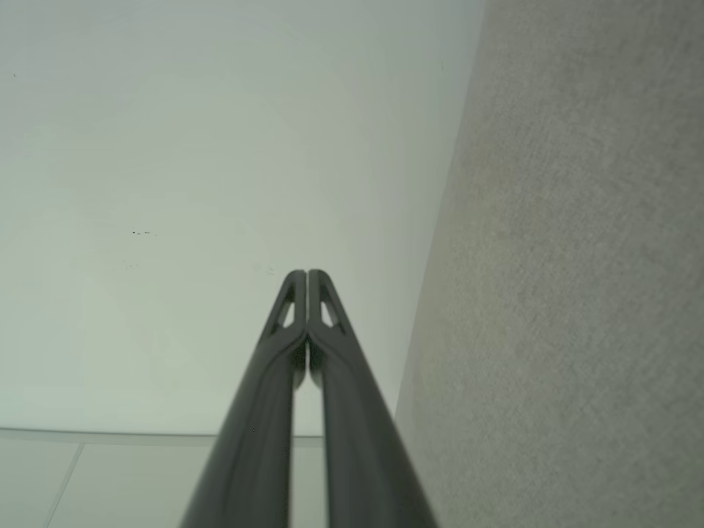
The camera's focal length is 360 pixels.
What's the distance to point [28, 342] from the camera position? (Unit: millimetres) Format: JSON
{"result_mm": 629}
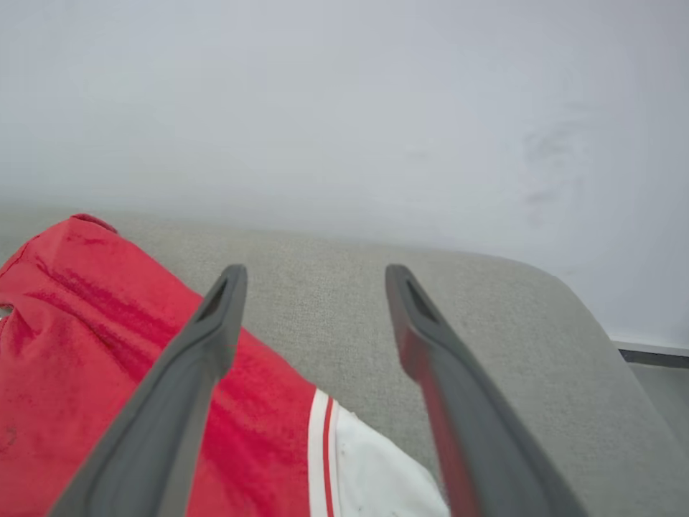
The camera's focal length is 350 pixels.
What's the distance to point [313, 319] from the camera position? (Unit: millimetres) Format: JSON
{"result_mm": 333}
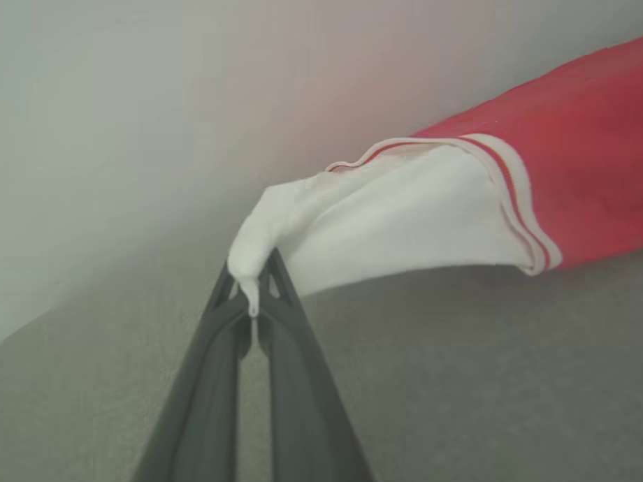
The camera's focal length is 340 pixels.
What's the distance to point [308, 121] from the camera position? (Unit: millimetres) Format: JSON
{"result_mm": 357}
